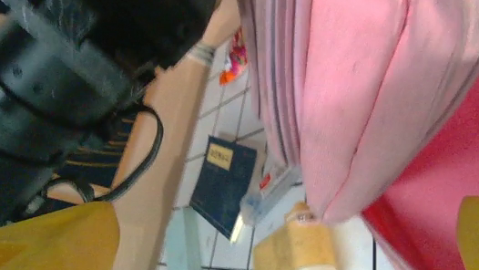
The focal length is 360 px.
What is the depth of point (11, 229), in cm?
7.6
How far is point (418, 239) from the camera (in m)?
0.251
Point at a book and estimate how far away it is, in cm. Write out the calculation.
Pixel: (231, 168)
Opposite edges: (213, 225), (238, 144)
Size in pixels = sqrt((238 - 213)^2 + (225 - 144)^2) = 85 px
True size ≈ 12.7 cm
Distance from the camera = focal length * true size / size in pixels = 360 * 12.7 / 85 = 53.8 cm
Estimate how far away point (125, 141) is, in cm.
79.6
